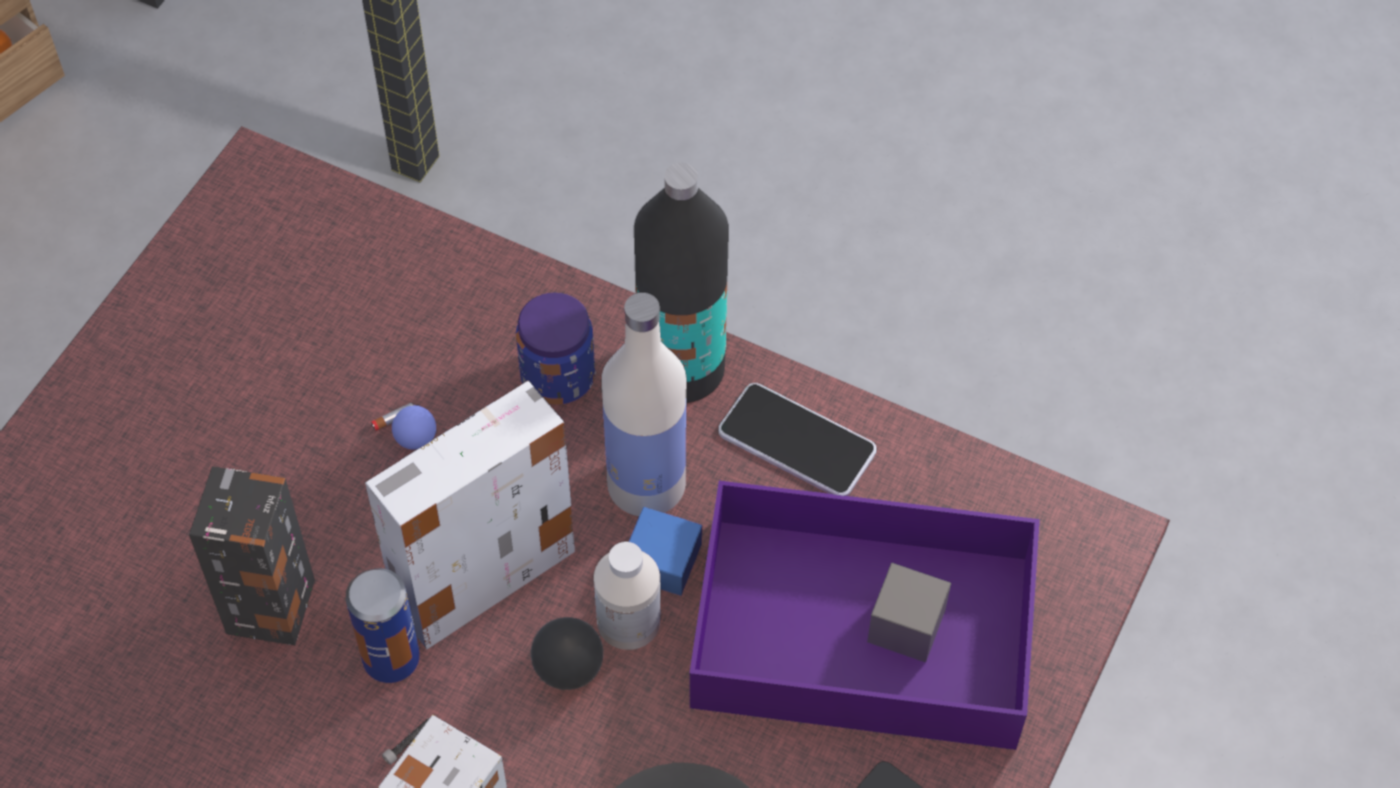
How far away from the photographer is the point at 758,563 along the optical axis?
216.9 centimetres

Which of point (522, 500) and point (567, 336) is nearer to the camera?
point (522, 500)

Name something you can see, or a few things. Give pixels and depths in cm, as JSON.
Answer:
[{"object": "bolt", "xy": [402, 745], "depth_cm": 206.1}, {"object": "jar", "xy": [556, 347], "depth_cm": 218.5}]

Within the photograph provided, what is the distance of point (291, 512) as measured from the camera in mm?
2035

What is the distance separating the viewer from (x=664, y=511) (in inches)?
86.58

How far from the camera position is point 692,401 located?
7.439 feet

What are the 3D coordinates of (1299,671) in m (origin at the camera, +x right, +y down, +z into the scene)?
(0.830, 0.384, 3.159)

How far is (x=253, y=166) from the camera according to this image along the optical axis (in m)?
2.424

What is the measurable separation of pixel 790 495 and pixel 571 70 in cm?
174.1

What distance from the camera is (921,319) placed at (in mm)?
3470

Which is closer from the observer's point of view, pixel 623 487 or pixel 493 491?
pixel 493 491

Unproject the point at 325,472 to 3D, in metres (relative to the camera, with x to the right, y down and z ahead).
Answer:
(-0.365, 0.077, 2.223)

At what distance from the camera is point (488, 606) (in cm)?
214.0

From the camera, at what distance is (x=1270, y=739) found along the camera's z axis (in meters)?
3.104

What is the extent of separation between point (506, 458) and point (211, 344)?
486 mm

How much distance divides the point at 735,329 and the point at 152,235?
0.921m

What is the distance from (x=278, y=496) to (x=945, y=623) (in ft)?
2.062

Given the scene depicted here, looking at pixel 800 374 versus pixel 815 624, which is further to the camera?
pixel 800 374
